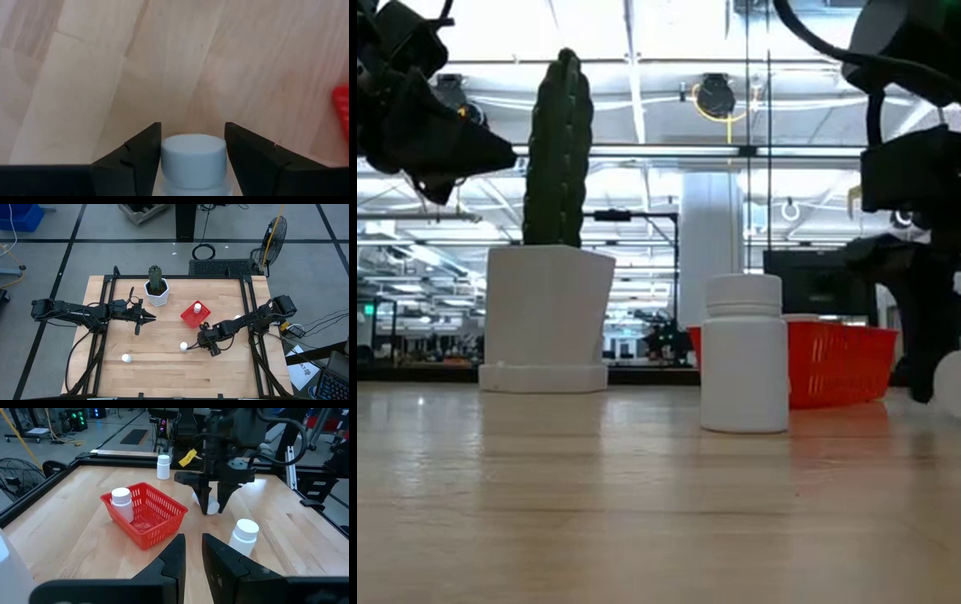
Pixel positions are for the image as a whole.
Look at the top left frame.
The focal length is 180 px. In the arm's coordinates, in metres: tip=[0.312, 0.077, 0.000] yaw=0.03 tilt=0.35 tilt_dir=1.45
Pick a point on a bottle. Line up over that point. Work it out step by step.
Bottle: pixel (194, 158)
Going straight down, the gripper lands at: (192, 128)
Error right in the image ≈ -0.003 m
Error up in the image ≈ -0.009 m
Image right, in the arm's axes = (cos(yaw), sin(yaw)) = (cos(0.03), sin(0.03)) = (1.000, 0.030)
Image up, in the arm's axes = (-sin(yaw), cos(yaw)) = (-0.030, 1.000)
Move = error right × image right + error up × image up = -0.003 × (1.000, 0.030) + (-0.009) × (-0.030, 1.000) = (-0.003, -0.009) m
Target = tip + move = (0.312, 0.077) + (-0.003, -0.009) = (0.309, 0.068) m
Length of the move = √((-0.003)² + (-0.009)²) = 0.009 m
Already lined up (within 0.02 m)? 0.009 < 0.02, so yes
